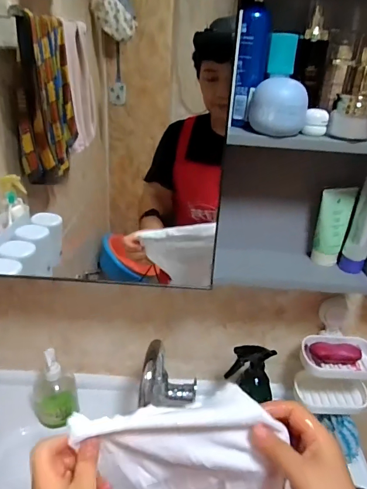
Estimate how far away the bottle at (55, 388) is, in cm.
75.7
